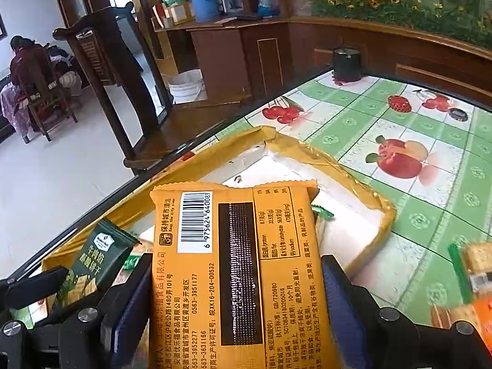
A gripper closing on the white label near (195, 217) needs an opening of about 1.4 cm.
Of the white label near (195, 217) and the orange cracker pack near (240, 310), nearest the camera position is the orange cracker pack.
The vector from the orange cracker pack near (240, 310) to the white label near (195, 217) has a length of 4.2 cm.
